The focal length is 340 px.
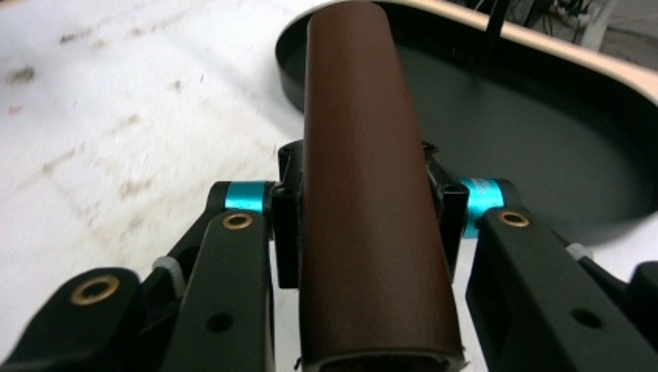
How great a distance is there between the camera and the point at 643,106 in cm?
22.5

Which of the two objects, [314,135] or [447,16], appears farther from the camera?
[447,16]

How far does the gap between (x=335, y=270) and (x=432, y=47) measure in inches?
11.84

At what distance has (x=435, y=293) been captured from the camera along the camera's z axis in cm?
6.7

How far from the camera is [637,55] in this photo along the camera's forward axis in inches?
52.81

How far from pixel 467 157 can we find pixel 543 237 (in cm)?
17.6

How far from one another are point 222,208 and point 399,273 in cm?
4.7

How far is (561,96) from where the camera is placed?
26.4 cm

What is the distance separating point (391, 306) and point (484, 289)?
25 millimetres

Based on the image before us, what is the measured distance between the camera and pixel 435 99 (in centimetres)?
27.1

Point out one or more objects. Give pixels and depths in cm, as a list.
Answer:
- brown tube [368, 186]: 7.8 cm

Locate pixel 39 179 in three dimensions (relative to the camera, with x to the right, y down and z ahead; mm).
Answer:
(-207, -5, 240)

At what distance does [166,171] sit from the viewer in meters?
0.24

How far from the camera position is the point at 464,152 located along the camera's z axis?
0.776 feet

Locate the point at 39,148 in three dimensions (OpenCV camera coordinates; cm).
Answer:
(-22.4, -2.9, 26.0)

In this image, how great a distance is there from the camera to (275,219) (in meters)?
0.09

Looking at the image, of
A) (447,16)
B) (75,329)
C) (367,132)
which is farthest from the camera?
(447,16)

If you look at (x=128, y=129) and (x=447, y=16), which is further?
(x=447, y=16)
